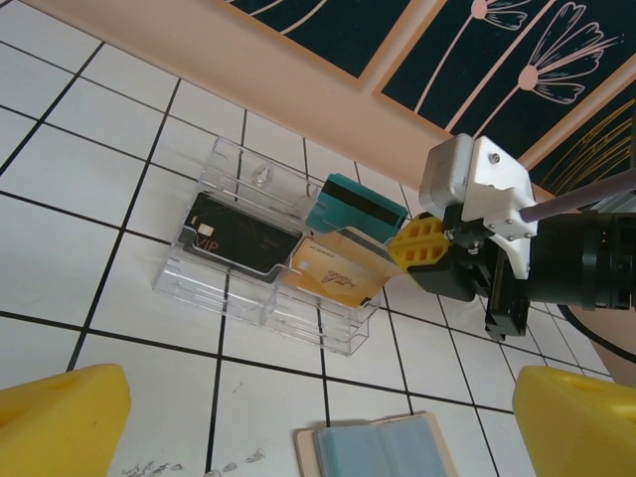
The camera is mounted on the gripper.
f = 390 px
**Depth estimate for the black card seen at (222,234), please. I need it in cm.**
Its depth is about 32.8 cm.

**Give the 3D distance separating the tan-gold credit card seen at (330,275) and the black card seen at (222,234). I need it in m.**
It's about 0.107 m.

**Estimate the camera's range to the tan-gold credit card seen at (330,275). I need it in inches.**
Depth: 14.5 in.

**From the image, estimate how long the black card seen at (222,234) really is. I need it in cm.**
It's 9.0 cm long.

